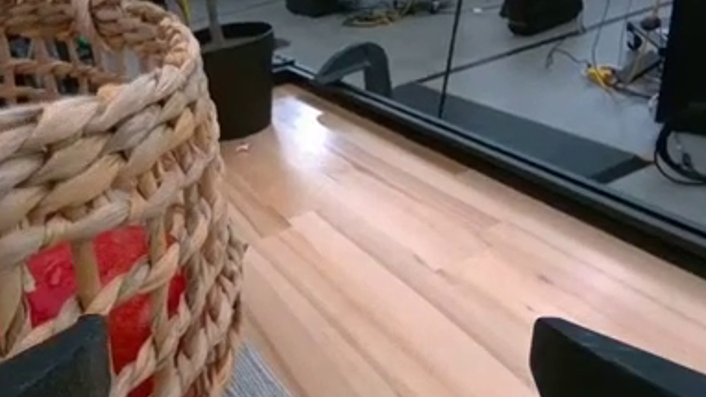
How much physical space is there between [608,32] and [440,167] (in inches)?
152.18

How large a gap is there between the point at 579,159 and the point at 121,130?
2583 mm

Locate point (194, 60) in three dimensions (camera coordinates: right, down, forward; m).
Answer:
(-0.050, -0.044, 0.188)

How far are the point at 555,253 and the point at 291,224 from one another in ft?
0.598

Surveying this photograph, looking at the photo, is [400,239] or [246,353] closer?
[246,353]

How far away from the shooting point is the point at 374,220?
44.5cm

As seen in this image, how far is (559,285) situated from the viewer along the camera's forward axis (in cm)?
35.9

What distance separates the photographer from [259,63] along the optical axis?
0.644 metres

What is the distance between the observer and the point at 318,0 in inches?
204.99

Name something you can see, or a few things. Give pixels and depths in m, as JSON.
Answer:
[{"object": "basket", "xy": [172, 168], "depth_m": 0.166}]

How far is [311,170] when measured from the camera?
53.6 cm

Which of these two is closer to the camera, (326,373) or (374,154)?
(326,373)

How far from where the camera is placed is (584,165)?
2.490 m

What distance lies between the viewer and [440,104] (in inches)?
127.07

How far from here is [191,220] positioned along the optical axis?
0.573ft

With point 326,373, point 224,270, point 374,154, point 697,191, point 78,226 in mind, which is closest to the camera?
point 78,226

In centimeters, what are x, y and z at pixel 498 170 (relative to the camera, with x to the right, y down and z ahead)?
(11.3, -2.1, 49.9)

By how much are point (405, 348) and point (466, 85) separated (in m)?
3.346
